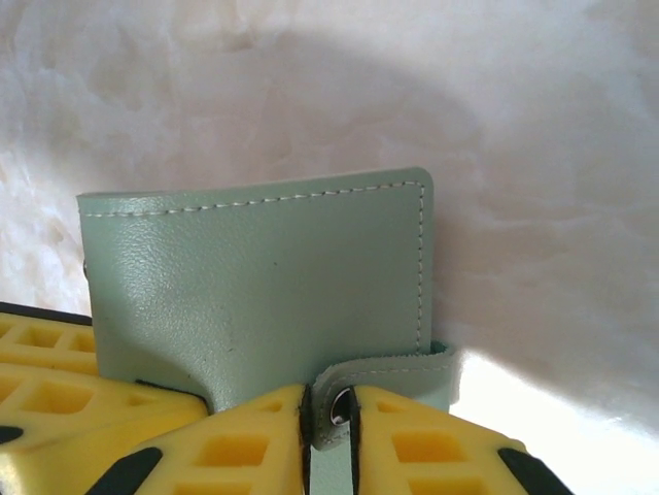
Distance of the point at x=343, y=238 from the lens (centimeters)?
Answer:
8.8 centimeters
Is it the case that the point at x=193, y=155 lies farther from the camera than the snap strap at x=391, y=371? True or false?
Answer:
true
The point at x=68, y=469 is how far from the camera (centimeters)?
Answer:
6.8 centimeters
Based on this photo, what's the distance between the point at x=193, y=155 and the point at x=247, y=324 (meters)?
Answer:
0.081 meters
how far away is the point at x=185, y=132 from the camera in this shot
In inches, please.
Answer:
5.6 inches
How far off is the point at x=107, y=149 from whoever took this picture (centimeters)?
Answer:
16.7 centimeters
